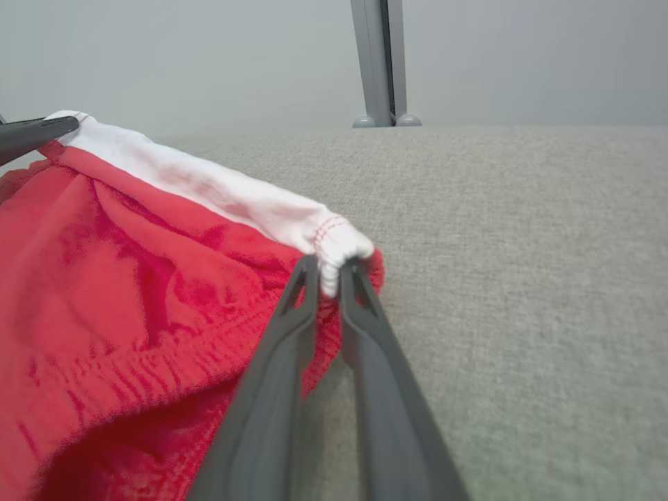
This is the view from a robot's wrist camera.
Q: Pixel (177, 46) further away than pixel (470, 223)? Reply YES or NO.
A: YES.
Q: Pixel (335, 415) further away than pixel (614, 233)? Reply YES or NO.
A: NO.
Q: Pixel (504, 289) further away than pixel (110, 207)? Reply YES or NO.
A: NO.
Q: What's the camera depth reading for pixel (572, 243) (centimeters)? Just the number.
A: 13.2
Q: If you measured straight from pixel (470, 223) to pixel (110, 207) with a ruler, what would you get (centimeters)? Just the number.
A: 18.5
